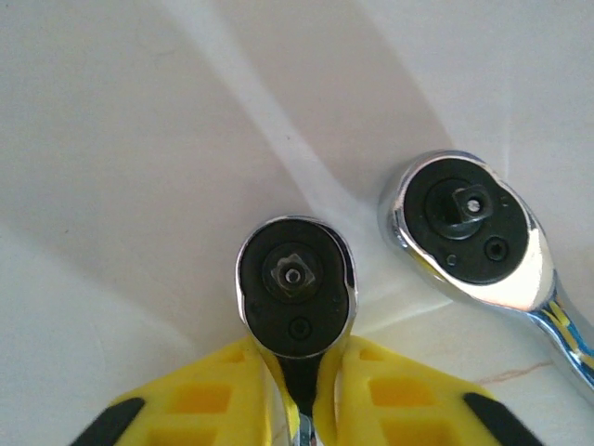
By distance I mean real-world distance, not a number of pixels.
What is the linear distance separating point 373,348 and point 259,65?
0.072 metres

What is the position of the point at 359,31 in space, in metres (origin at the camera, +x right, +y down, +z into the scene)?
(0.015, -0.046, 0.088)

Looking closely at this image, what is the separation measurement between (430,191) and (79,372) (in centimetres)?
9.7

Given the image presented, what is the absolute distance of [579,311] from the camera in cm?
9.1

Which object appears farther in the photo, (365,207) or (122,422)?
(365,207)

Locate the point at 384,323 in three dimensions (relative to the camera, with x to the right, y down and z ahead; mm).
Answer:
(22, 25, 92)

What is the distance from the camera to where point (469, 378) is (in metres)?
0.092

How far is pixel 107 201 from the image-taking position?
0.297 feet

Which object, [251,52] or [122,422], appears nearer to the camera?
[122,422]

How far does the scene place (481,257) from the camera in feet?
0.245

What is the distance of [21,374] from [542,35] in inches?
6.12

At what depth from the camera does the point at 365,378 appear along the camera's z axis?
70mm

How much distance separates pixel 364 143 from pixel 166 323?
67 millimetres

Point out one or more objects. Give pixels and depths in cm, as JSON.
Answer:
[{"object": "metal wrench", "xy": [295, 289], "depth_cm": 7.3}]

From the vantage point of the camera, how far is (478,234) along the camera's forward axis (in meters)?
0.074

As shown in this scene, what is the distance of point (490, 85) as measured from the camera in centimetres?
8.8

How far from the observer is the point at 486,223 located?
0.073 meters
